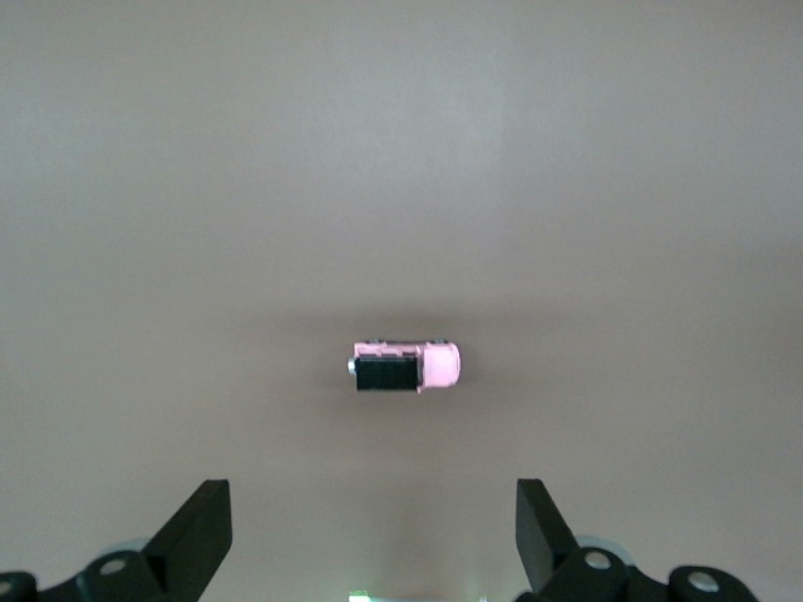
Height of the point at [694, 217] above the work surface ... 0.0 centimetres.
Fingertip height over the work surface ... 43.0 centimetres.
